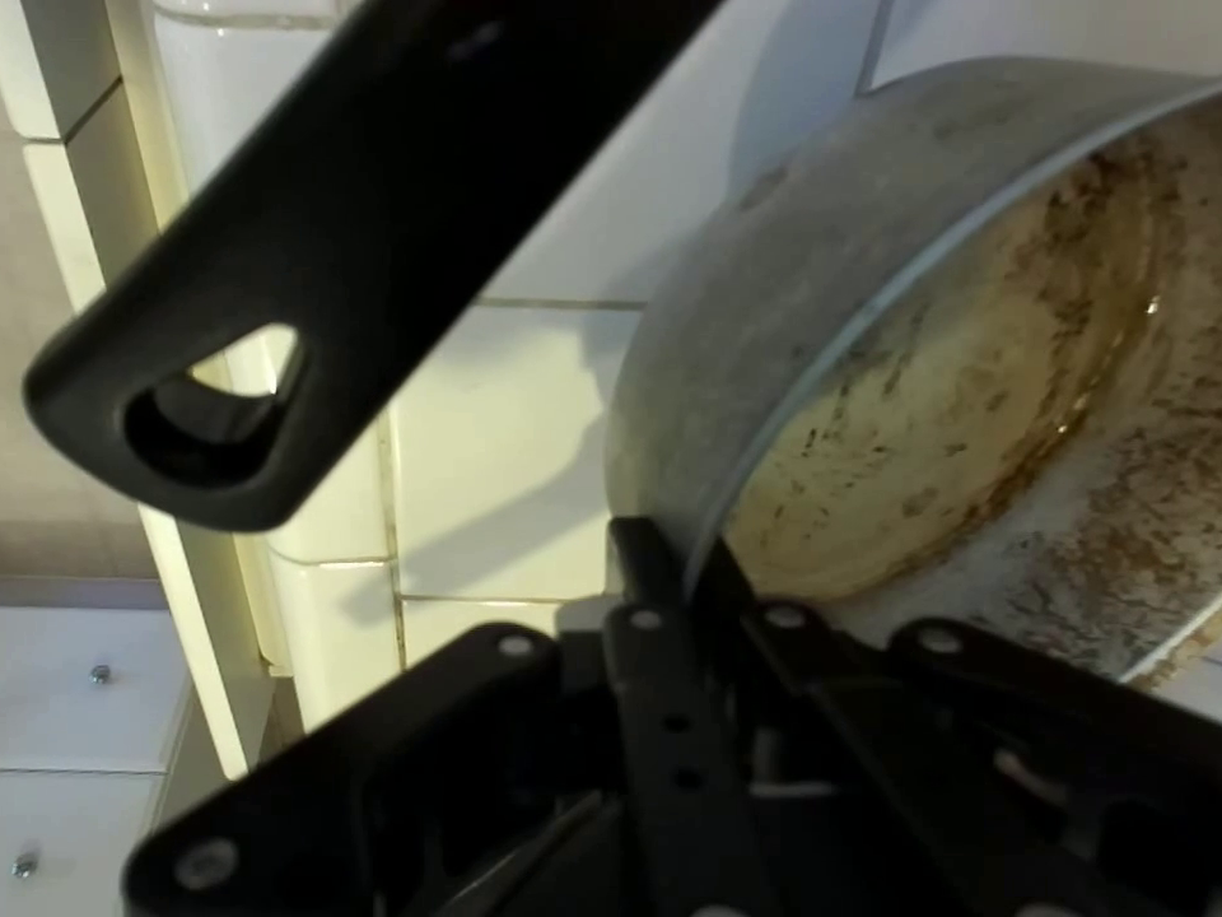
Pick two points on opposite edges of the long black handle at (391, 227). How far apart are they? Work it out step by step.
Real size ~ 2.5 cm
Edges: (266, 120), (471, 296)
Size in pixels = sqrt((471 - 266)**2 + (296 - 120)**2) = 270 px
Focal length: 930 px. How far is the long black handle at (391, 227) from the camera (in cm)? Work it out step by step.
Distance from the camera = focal length * real size / size in pixels = 930 * 2.5 / 270 = 8.6 cm
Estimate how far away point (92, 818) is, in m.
1.335
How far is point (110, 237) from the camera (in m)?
0.295
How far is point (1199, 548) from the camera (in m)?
0.199
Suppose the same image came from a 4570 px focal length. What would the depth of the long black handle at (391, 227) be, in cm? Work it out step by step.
Distance from the camera = focal length * real size / size in pixels = 4570 * 2.5 / 270 = 42.3 cm
